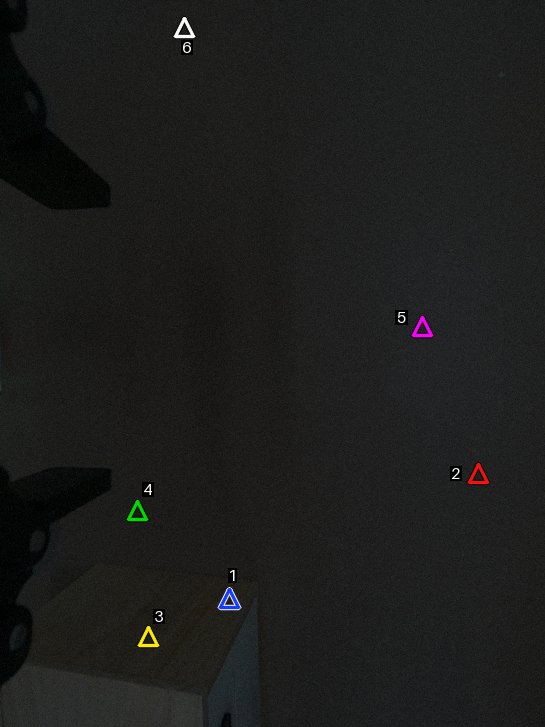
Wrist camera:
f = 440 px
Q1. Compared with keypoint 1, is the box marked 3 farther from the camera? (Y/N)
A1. N

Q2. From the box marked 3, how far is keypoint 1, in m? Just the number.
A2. 0.114

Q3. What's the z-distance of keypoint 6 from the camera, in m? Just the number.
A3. 0.586

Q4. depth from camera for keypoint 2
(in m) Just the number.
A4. 0.524

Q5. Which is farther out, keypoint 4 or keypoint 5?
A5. keypoint 4

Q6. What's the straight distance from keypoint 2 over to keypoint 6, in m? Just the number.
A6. 0.690

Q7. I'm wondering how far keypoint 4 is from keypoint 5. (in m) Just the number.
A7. 0.473

